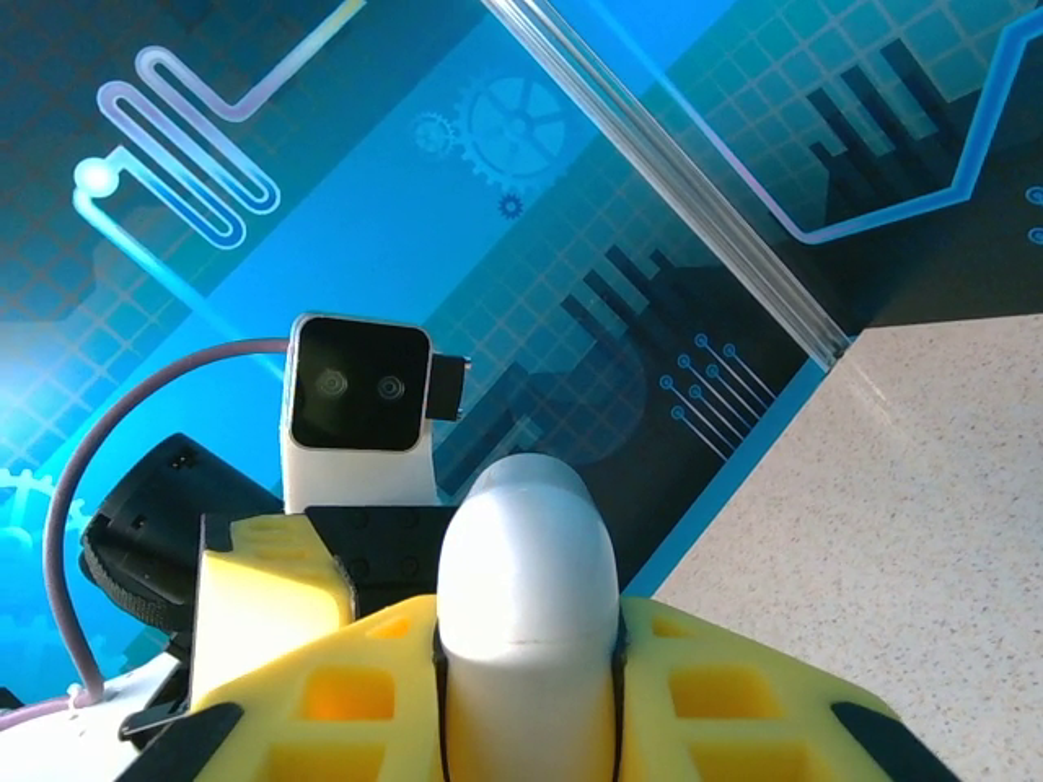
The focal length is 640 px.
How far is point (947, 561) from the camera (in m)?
0.485
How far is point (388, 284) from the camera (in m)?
0.745
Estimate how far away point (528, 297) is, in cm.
78.5
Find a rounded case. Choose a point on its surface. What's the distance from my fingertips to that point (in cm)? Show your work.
Where the fingertips would meet: pixel (533, 634), depth ≈ 9.3 cm
Rounded case: pixel (525, 571), depth ≈ 7.1 cm
Forward = object depth - fingertip depth = 7.1 - 9.3 = -2.2 cm
Right of the fingertips ≈ -0.1 cm
Down from the fingertips ≈ -1.5 cm
Distance = √(forward² + right² + down²) = √((-2.2)² + (-0.1)² + (-1.5)²) = 2.7 cm
